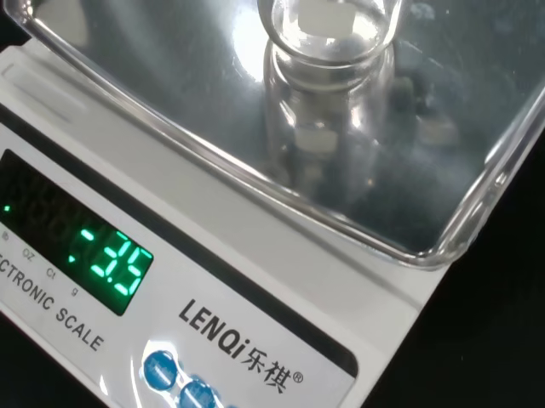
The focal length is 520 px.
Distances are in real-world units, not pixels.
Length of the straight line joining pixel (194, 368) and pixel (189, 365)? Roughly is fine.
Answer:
2 mm
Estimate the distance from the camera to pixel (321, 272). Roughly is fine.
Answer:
Somewhere near 166 mm.
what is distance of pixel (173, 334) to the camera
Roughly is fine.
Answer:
Looks like 176 mm.
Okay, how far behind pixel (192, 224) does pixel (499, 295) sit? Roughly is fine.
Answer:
The gap is 41 mm.
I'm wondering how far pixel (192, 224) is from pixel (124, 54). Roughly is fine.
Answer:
I'd say 67 mm.
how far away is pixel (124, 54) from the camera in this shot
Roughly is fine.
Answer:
Depth: 189 mm.
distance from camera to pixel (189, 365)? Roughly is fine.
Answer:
173 mm from the camera.
